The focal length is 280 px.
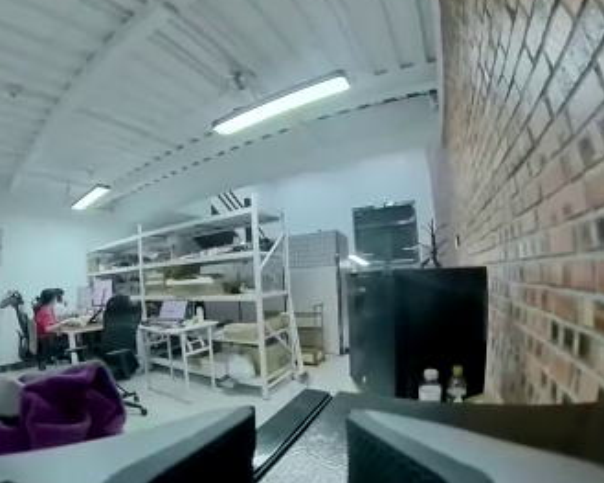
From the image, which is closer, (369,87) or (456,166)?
(456,166)

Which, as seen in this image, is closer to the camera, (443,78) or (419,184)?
(443,78)

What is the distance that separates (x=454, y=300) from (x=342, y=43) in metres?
2.08

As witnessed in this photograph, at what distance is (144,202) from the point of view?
4248mm

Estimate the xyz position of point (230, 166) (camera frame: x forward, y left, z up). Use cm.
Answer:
(364.1, 95.8, 102.8)

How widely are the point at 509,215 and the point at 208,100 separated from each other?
2732mm

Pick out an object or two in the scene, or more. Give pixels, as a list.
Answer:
- cloth [33, 408]

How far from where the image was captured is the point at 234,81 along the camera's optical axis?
180.4 centimetres

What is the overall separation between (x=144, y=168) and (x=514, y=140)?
4390 mm

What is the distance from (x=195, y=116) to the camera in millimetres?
2820

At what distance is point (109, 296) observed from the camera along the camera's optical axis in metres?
3.36

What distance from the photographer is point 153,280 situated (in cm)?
336.7

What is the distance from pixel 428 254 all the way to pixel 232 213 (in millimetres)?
2455

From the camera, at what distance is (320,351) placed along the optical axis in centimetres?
359.3

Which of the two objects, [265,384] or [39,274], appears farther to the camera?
[39,274]

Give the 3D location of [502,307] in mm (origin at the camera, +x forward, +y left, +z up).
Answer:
(880, -744, -229)

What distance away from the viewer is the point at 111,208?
4453mm

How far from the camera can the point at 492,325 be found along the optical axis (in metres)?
1.03
